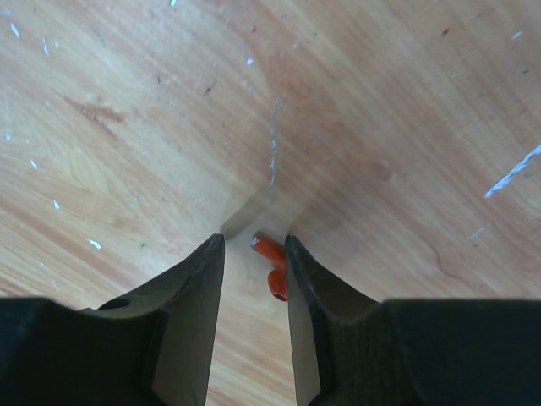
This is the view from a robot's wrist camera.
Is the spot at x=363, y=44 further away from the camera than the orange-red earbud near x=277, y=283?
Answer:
no
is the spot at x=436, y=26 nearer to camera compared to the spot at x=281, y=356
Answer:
yes
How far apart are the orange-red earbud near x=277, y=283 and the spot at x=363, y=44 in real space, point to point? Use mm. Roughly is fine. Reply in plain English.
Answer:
Close to 107 millimetres.
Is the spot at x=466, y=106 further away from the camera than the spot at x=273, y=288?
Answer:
no
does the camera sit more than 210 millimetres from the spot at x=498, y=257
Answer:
no
